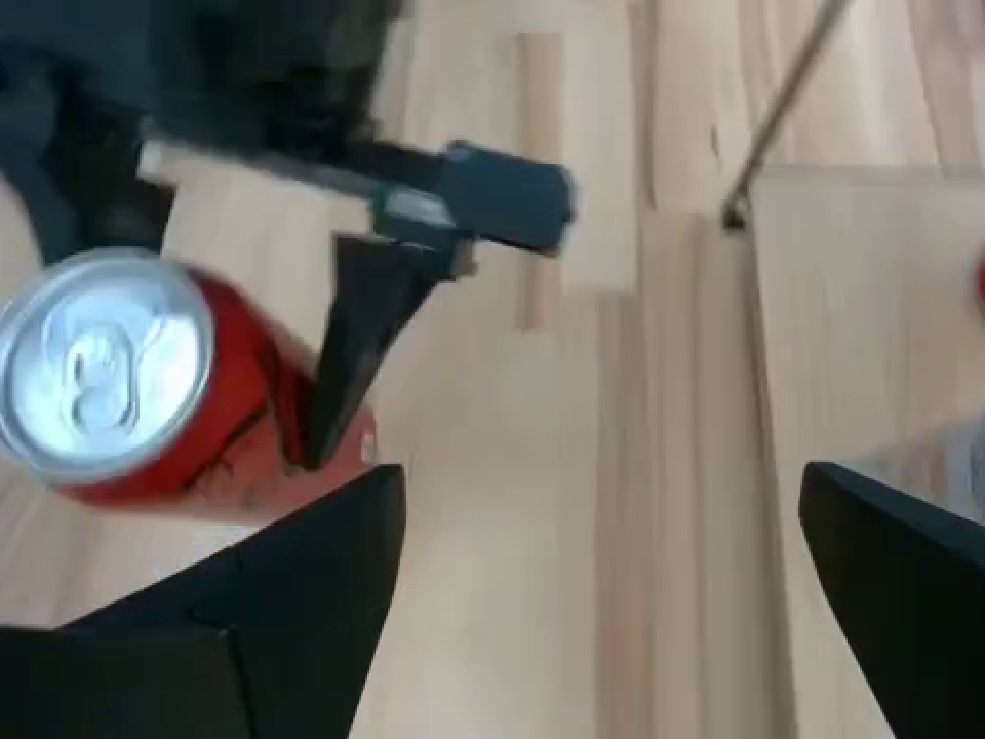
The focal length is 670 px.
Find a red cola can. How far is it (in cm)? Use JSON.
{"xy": [146, 378], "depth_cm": 15.1}
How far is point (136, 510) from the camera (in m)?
0.159
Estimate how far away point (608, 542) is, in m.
0.320
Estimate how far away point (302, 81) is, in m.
0.164
